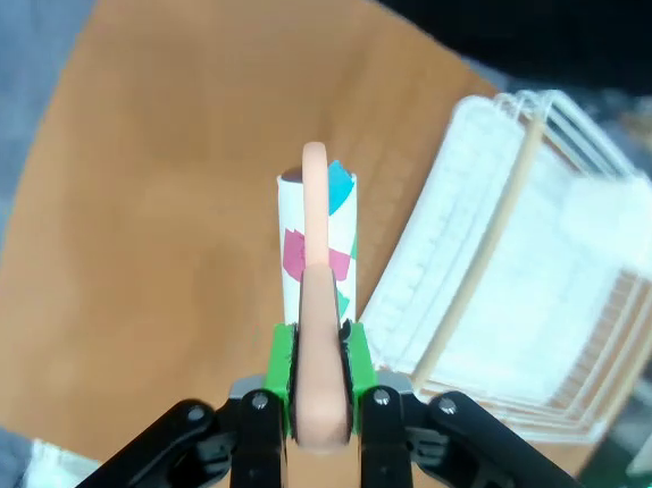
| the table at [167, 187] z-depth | 13.7 inches |
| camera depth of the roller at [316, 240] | 6.7 inches |
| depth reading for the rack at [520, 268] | 19.8 inches |
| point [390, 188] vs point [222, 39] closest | point [222, 39] |
